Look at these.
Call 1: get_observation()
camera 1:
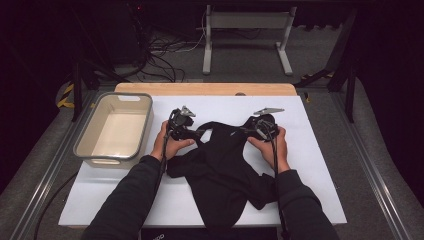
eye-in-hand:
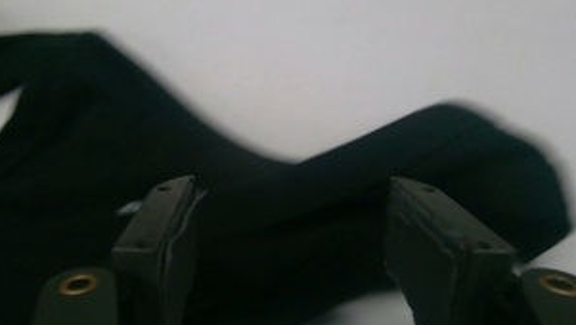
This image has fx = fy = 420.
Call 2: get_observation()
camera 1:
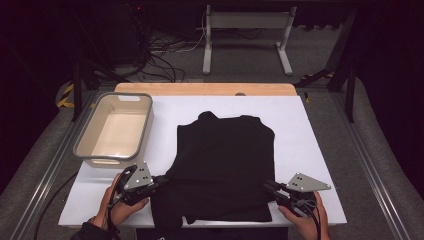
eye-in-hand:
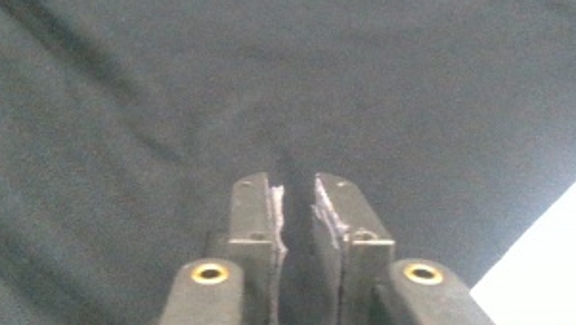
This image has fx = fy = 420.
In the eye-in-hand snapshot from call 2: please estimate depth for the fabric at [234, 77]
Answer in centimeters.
20.7cm

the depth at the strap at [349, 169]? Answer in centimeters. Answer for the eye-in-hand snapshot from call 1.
14.5cm

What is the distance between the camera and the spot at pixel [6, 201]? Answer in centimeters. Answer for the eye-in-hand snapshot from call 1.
14.2cm

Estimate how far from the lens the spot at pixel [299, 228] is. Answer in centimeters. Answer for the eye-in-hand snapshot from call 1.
13.0cm

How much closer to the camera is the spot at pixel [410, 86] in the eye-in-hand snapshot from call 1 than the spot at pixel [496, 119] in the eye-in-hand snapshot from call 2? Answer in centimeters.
3.3cm

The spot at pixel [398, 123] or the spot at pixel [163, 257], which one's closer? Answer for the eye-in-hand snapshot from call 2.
The spot at pixel [163, 257]

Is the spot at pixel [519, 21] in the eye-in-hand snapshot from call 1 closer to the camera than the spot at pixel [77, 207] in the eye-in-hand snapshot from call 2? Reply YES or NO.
NO

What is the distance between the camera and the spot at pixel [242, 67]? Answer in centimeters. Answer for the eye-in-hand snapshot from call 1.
18.2cm

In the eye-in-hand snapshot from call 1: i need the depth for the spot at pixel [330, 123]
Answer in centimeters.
16.6cm

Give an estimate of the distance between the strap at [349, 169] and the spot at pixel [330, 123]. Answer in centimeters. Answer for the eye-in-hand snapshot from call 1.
2.7cm

